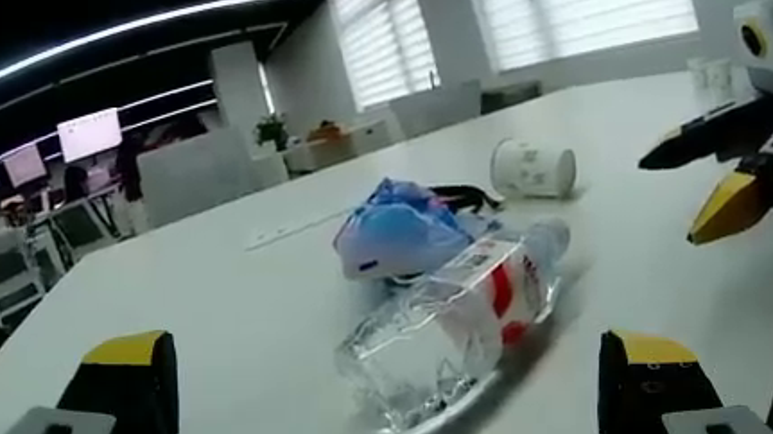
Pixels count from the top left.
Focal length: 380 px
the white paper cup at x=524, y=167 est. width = 6 centimeters
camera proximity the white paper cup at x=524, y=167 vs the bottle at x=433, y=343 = the bottle
